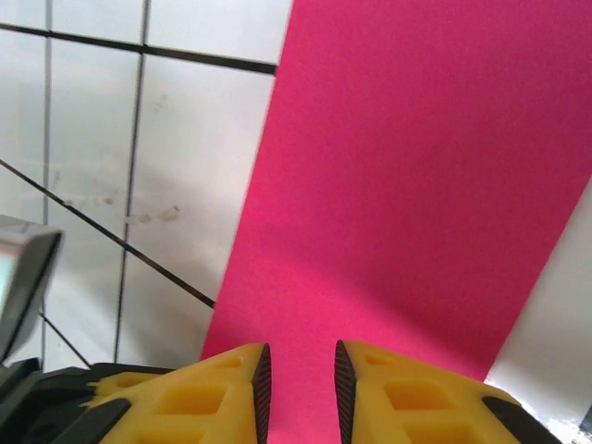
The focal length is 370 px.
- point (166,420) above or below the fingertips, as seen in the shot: below
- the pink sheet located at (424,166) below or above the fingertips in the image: above
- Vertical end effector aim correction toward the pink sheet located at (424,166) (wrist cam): up
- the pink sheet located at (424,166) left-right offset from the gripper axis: 34 mm right
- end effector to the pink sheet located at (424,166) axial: 32 mm
